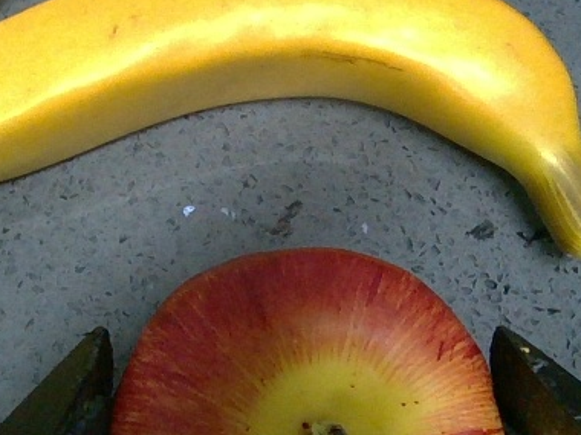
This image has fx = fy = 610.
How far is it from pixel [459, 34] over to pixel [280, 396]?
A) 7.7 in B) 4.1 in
B
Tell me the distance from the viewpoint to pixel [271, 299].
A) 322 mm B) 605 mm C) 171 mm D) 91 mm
D
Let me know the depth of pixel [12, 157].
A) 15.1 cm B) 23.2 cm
A
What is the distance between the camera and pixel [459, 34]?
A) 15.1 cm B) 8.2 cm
A
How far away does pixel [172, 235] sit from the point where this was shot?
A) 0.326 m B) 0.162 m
B
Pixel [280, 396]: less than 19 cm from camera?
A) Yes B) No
A
